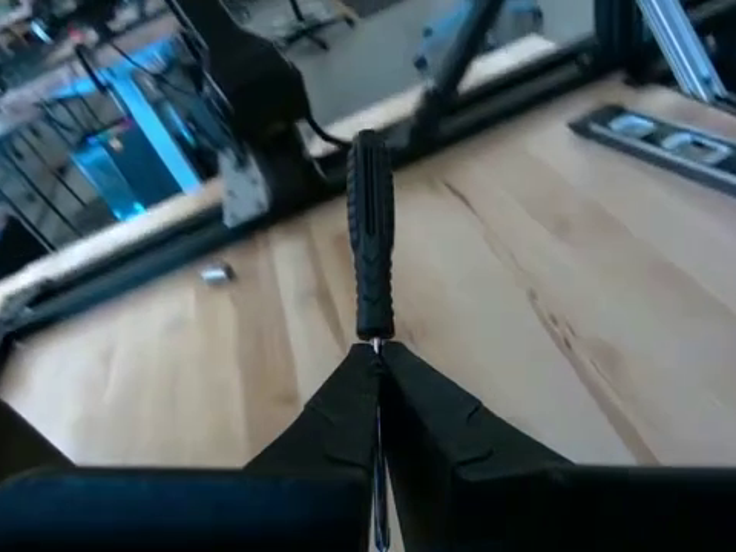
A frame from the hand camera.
| deeper of the handle at column 370, row 230 and the surface at column 445, row 310 | surface at column 445, row 310 |
| farther from camera (the surface at column 52, row 249 vs the surface at column 235, row 235) | surface at column 52, row 249 |
| the surface at column 235, row 235 / the handle at column 370, row 230 distance (centimeters) | 43.4 |
| the surface at column 269, row 404 or the surface at column 91, row 259 in front | surface at column 269, row 404 |
| farthest of the surface at column 609, row 295 and the surface at column 85, row 319 | surface at column 85, row 319 |
| the surface at column 52, row 249 distance from the surface at column 445, row 310 (centimeters) | 263.5 |
